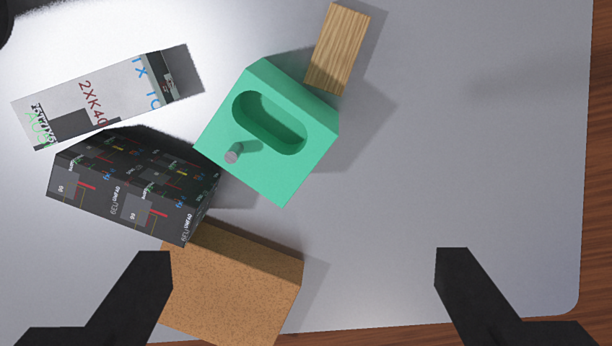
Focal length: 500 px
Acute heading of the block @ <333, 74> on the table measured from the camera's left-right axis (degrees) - 71 degrees
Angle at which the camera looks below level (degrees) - 71 degrees
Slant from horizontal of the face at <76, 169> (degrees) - 0 degrees
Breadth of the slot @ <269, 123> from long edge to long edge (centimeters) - 2.7 cm
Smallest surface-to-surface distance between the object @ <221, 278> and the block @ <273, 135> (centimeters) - 7.3 cm
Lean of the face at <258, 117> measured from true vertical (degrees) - 90 degrees
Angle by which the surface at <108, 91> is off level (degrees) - 0 degrees
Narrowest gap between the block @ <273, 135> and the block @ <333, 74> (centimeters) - 0.6 cm
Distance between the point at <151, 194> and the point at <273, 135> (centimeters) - 9.7 cm
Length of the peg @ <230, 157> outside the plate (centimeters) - 2.4 cm
